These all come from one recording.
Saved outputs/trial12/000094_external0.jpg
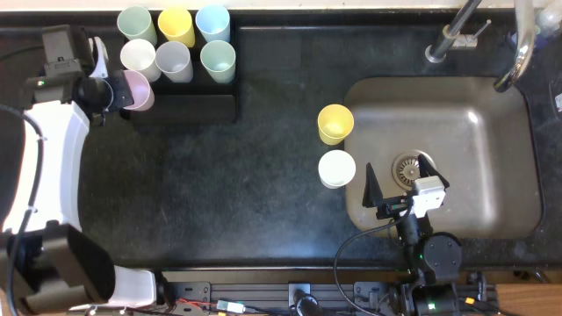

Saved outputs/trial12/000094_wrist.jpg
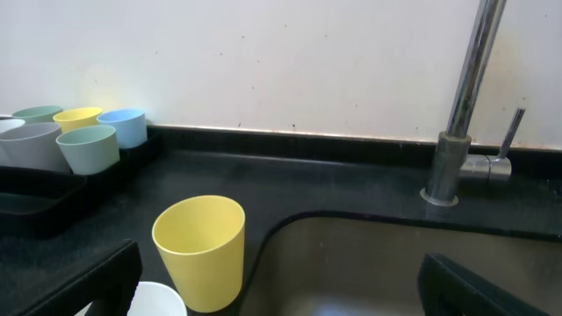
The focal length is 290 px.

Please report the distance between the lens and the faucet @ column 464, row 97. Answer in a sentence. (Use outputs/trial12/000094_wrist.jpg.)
Relative to the camera, the faucet @ column 464, row 97 sits at a depth of 327 mm.
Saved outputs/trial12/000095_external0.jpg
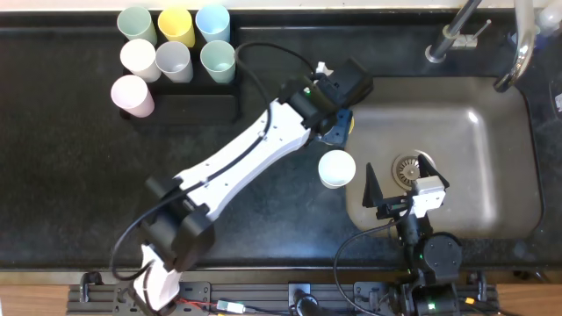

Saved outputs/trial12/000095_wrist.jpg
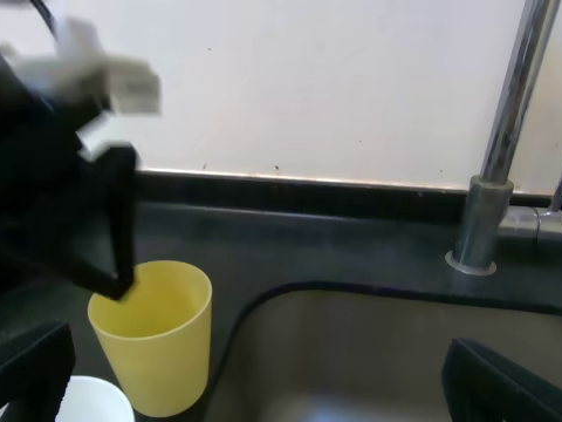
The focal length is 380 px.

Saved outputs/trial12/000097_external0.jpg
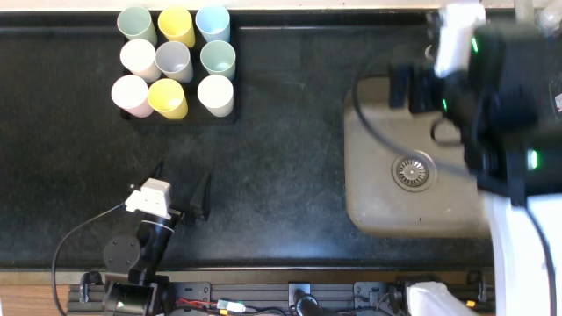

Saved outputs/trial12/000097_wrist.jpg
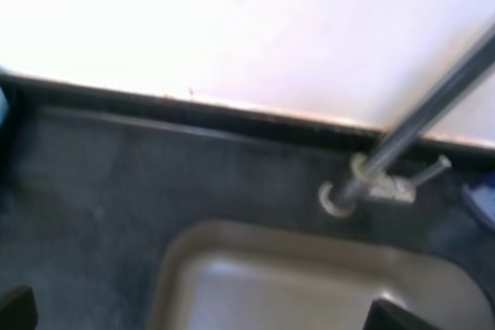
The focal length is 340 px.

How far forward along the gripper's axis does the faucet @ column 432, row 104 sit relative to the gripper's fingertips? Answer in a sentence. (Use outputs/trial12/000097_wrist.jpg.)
Ignoring sideways offset, the faucet @ column 432, row 104 is ahead of the fingertips along the tool axis by 210 mm.
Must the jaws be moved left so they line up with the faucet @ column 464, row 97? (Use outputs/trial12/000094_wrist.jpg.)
no
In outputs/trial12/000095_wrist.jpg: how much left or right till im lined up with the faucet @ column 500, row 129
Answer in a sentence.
The horizontal offset in the image from the tool tip to the faucet @ column 500, row 129 is 204 mm right.
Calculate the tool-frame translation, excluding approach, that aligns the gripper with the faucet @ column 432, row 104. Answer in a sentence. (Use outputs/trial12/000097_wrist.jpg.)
In its own frame, the gripper should go toward the faucet @ column 432, row 104 by 185 mm right and 8 mm up.
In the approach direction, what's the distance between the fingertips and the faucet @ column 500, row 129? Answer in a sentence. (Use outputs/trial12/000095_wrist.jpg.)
The forward offset of the faucet @ column 500, row 129 from the gripper's fingertips along the gripper's pointing direction is 259 mm.
